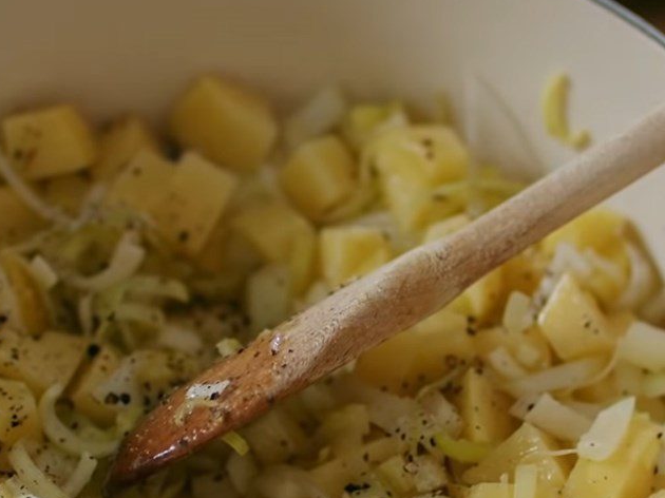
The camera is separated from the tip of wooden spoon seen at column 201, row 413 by 45.8 centimetres.
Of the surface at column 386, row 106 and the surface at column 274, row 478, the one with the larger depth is the surface at column 386, row 106.
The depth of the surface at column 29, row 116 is 53.4 centimetres.
